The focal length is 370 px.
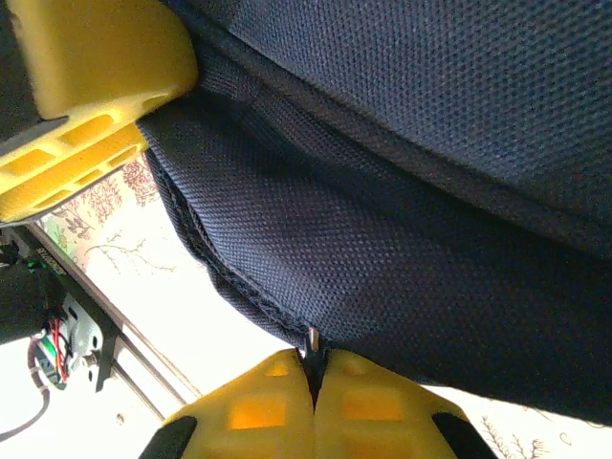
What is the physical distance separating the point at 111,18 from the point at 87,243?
0.258m

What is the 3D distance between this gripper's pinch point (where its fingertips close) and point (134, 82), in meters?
0.076

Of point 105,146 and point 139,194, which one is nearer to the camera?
point 105,146

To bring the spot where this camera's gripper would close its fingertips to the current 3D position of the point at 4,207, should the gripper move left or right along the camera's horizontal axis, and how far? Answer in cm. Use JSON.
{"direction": "left", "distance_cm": 7.7}

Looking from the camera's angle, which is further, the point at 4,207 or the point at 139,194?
the point at 139,194

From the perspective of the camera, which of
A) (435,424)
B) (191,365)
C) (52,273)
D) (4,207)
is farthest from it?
(52,273)

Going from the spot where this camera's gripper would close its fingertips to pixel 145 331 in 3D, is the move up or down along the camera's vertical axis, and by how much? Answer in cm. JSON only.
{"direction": "down", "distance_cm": 3.4}

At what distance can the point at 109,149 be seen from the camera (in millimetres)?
100

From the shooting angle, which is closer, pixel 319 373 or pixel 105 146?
pixel 319 373

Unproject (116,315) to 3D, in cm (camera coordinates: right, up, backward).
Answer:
(-14.2, -6.3, -27.4)

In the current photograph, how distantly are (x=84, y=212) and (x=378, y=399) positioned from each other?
0.278 meters

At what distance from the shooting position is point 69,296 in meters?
0.291

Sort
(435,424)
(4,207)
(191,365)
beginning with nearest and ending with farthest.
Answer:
(435,424), (4,207), (191,365)

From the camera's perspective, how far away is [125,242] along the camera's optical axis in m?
0.251

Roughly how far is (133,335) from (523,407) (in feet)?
0.793

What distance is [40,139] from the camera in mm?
59

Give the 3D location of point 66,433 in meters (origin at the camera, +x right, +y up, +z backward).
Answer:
(-0.235, -0.199, -0.359)

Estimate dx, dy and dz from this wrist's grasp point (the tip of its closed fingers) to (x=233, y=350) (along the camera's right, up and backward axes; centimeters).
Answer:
(-4.2, -3.1, -11.1)

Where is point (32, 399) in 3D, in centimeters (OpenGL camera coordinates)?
(-29.1, -17.9, -38.8)

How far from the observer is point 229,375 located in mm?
210

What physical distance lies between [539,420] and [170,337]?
201 mm

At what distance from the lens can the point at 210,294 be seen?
208 millimetres

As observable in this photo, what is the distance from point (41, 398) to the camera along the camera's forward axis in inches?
14.73

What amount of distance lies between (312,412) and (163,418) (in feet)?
0.778

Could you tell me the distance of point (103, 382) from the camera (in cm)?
29.7

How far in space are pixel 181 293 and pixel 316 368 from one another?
0.163m

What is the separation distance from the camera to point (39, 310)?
29.9cm
